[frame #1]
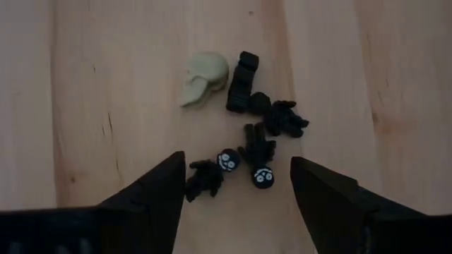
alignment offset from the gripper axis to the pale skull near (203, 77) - Left by 2.3 cm, then up by 3.9 cm
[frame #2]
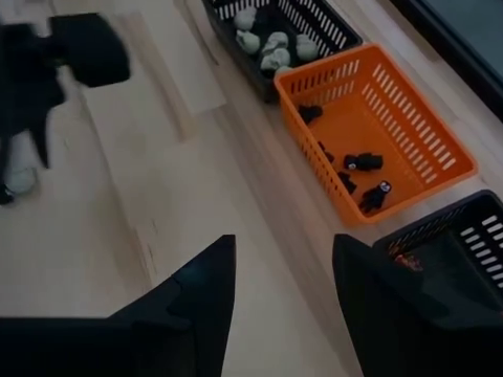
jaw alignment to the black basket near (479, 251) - Right by 18.3 cm, then down by 9.2 cm
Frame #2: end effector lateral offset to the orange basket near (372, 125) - Right by 11.5 cm
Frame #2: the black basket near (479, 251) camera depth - 28.5 cm
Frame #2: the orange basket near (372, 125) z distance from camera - 35.1 cm
